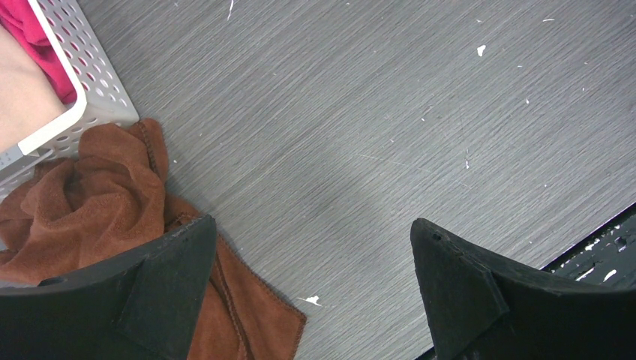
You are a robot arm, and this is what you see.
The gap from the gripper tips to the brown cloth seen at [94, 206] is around 0.199 m.
